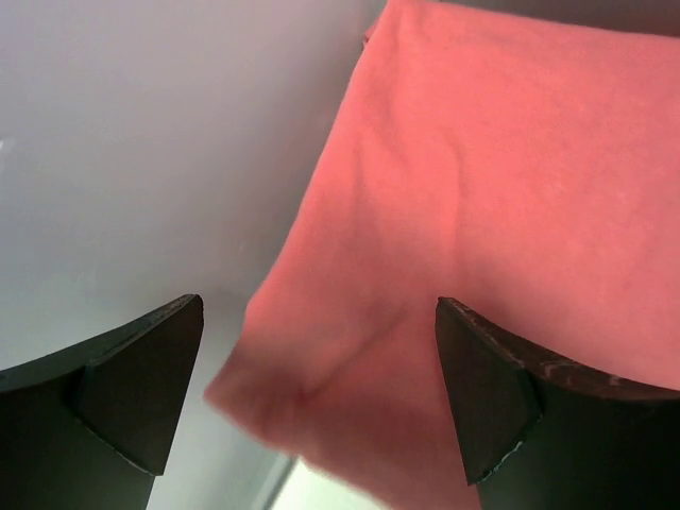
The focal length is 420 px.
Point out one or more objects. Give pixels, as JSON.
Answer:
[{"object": "salmon-red t-shirt", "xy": [478, 213]}]

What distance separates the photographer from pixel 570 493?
6.9 cm

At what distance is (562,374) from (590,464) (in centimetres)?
2.0

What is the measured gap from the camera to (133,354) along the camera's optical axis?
9.9 centimetres

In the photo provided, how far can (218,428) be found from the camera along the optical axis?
0.821ft

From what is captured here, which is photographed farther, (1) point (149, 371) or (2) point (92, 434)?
(1) point (149, 371)

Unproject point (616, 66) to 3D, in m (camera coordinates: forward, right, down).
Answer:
(0.175, 0.121, -0.082)

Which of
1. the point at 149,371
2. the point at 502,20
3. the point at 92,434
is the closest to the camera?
the point at 92,434

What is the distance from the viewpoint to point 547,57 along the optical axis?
0.593 feet

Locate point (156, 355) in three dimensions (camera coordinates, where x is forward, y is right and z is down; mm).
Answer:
(112, -47, 26)

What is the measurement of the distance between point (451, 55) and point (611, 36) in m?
0.067

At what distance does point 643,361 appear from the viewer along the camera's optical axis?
0.152m

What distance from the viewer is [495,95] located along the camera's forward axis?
18.1 centimetres

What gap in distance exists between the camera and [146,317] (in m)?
0.118

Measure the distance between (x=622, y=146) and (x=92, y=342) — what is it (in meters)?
0.201

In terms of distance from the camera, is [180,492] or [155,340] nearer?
[155,340]

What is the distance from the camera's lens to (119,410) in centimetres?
9.3

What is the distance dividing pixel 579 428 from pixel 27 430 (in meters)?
0.086
